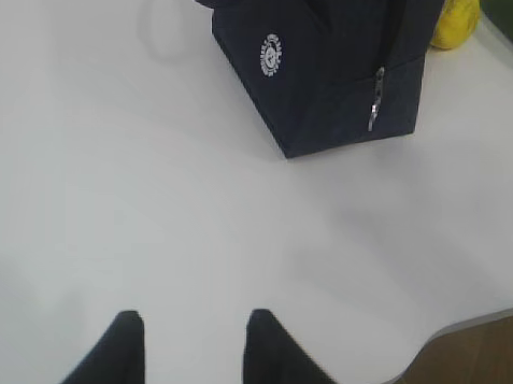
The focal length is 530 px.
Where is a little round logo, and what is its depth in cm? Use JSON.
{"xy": [271, 55], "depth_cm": 45.0}
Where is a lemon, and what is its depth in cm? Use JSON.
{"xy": [454, 19], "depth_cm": 51.0}
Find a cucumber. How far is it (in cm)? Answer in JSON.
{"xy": [506, 0], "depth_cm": 52.9}
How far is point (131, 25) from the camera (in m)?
0.597
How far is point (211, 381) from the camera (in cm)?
35.1
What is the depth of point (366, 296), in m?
0.377
